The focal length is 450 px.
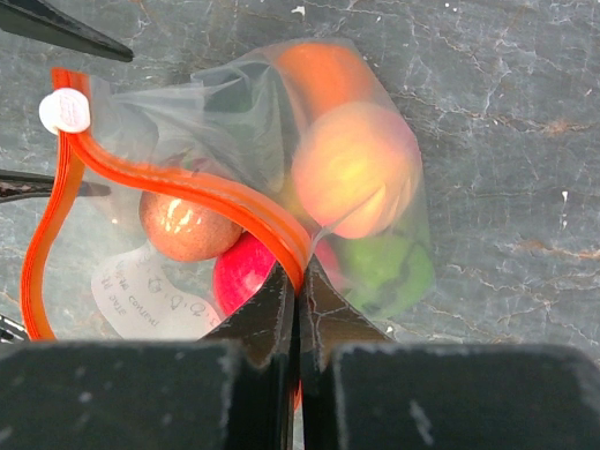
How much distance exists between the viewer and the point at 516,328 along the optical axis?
0.390 metres

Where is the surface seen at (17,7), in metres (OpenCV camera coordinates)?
(-0.113, -0.087, 0.176)

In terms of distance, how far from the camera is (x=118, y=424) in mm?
32

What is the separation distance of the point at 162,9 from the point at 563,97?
0.334m

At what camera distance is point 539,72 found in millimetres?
357

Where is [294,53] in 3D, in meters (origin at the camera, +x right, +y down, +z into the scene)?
(-0.004, -0.139, 0.358)

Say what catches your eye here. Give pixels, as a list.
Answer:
- zipper (182,188)

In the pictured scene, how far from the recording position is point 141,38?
359mm

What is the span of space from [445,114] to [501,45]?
7.0 centimetres

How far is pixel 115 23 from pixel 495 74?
0.311 m

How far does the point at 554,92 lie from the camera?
359 mm

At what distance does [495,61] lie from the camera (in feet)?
1.170

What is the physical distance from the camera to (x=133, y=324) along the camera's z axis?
0.246 meters

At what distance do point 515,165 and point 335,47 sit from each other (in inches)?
6.98

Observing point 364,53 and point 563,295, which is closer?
point 364,53

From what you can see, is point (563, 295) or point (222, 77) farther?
point (563, 295)

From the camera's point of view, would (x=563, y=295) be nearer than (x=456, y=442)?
No

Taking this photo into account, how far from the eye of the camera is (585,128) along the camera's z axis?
363mm
